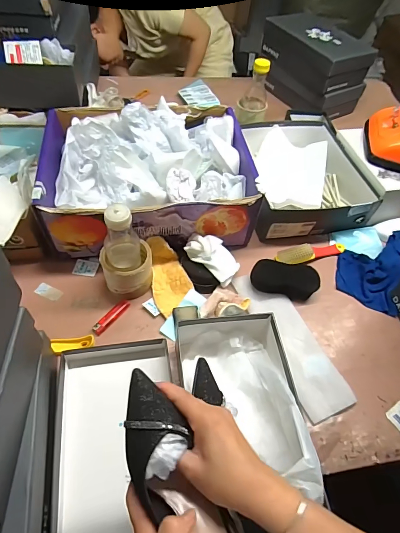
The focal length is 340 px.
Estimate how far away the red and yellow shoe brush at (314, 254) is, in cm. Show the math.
Edge pixels: (275, 256), (344, 249)
Physical span across the view ≈ 15.0 cm
Span in the image = sqrt((344 - 275)^2 + (256 - 249)^2) = 69 px
Depth = focal length * physical span / span in the image = 340 * 15.0 / 69 = 73.9 cm
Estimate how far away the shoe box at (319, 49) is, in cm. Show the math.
Edge pixels: (265, 22), (363, 80)
Physical span across the view ≈ 34.5 cm
Span in the image = sqrt((363 - 265)^2 + (80 - 22)^2) = 114 px
Depth = focal length * physical span / span in the image = 340 * 34.5 / 114 = 102.9 cm
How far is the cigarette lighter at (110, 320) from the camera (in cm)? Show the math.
Edge pixels: (93, 333), (127, 301)
Physical span across the view ≈ 8.4 cm
Span in the image = sqrt((127 - 93)^2 + (333 - 301)^2) = 47 px
Depth = focal length * physical span / span in the image = 340 * 8.4 / 47 = 60.8 cm
